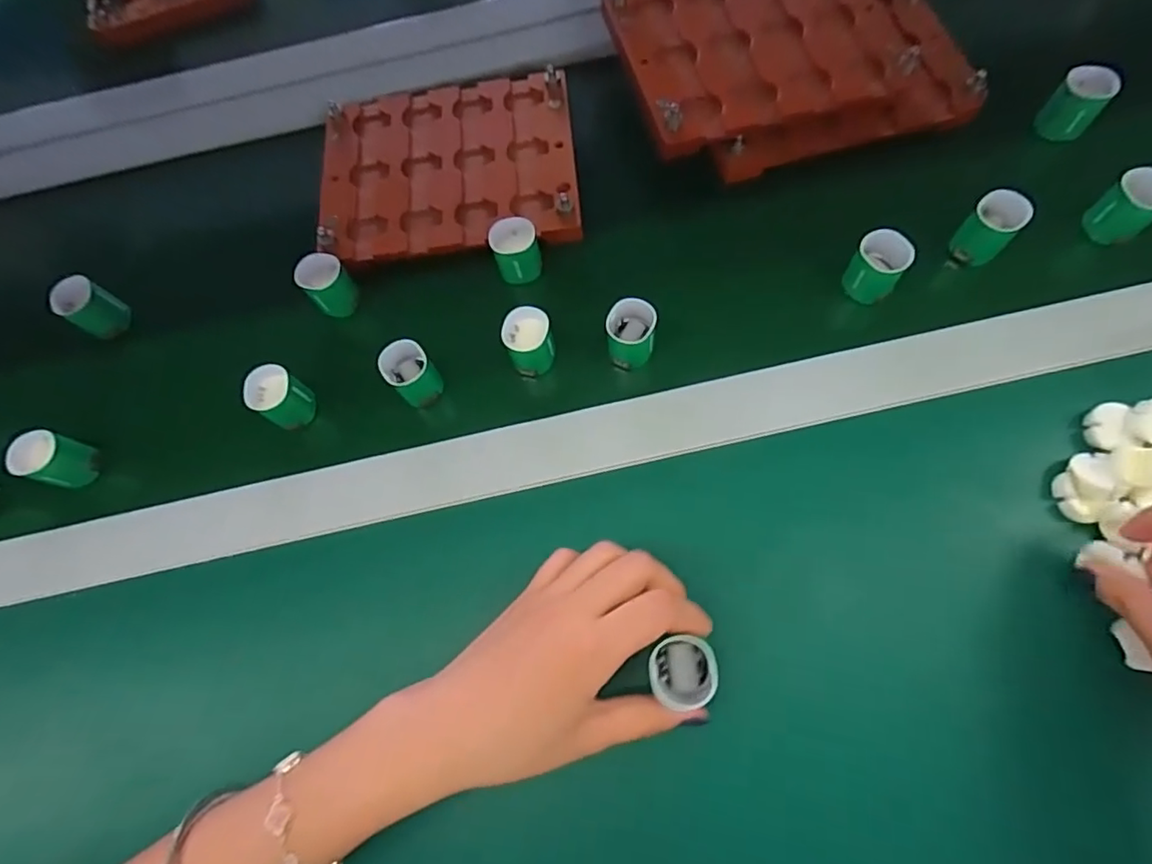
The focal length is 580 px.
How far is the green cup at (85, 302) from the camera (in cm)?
40.8
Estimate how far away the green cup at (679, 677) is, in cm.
26.9
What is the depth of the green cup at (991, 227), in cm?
36.7
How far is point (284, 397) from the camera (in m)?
0.359
